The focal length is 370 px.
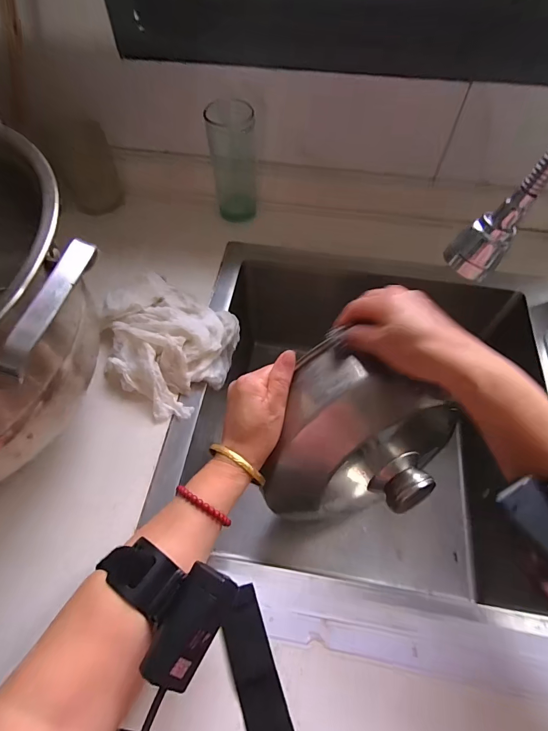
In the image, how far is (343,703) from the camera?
0.899 ft

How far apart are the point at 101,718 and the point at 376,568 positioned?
0.374m

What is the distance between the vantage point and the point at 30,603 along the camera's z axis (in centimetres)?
30.8

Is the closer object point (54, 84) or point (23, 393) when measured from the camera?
point (23, 393)

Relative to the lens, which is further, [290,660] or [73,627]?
[290,660]

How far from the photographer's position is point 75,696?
0.719 feet

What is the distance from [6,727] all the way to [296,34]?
24.13 inches

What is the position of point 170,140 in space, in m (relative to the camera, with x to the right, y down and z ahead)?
(-0.180, -0.391, 0.652)

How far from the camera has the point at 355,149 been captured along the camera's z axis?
0.529 metres

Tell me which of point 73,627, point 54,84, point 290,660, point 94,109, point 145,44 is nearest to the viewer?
point 73,627

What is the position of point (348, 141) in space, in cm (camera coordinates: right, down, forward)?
(10.3, -31.3, 52.2)

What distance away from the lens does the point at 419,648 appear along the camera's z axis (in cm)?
28.7

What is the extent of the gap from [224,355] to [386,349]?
0.690 ft

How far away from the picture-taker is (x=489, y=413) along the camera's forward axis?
0.249 metres

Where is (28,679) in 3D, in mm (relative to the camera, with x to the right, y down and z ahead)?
(-147, 187, 222)

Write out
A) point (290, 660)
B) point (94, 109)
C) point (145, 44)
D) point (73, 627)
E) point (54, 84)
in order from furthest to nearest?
point (94, 109) > point (54, 84) > point (145, 44) > point (290, 660) > point (73, 627)

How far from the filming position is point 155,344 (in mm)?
388

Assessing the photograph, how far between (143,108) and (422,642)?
2.509 ft

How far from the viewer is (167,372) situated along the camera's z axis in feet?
1.283

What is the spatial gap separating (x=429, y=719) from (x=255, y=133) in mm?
620

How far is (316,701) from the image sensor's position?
27.3 cm

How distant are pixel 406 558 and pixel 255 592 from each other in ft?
0.941

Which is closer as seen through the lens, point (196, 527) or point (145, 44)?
point (196, 527)
